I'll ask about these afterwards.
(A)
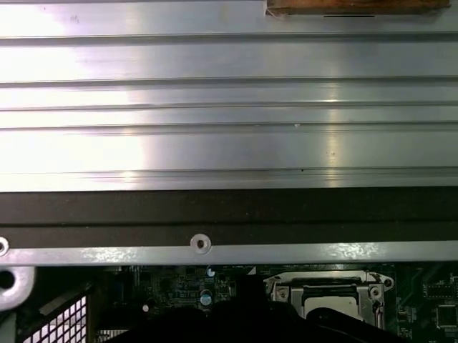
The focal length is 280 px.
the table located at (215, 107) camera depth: 248 millimetres.
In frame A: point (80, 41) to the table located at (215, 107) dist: 136 millimetres.
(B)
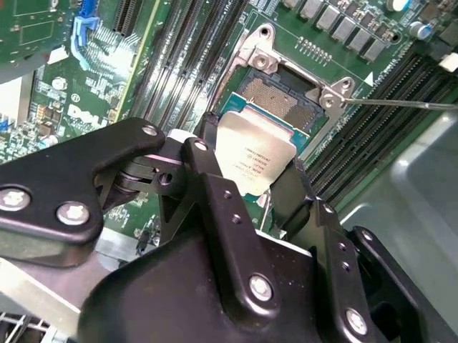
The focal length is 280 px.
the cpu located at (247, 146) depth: 147 millimetres.
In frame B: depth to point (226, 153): 149 millimetres.
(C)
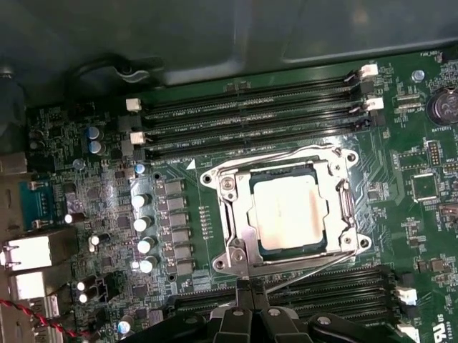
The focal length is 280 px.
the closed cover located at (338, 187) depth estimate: 178 millimetres.
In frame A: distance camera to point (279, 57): 250 millimetres.
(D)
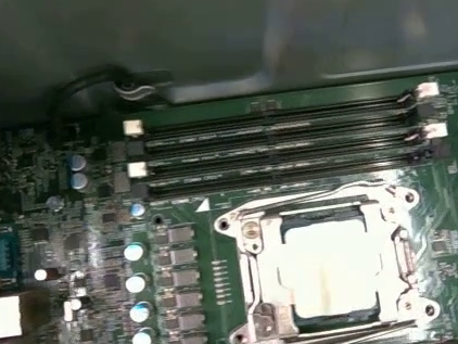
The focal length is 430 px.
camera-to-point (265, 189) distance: 214 millimetres.
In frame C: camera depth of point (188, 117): 181 millimetres.
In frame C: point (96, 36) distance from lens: 125 millimetres.
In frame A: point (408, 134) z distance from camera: 248 millimetres.
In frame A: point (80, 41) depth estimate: 251 millimetres.
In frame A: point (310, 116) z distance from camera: 250 millimetres.
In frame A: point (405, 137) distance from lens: 248 millimetres.
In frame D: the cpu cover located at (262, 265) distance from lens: 204 millimetres.
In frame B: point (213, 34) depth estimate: 150 millimetres.
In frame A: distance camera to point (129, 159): 246 millimetres.
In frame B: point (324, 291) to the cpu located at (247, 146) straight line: 85 millimetres.
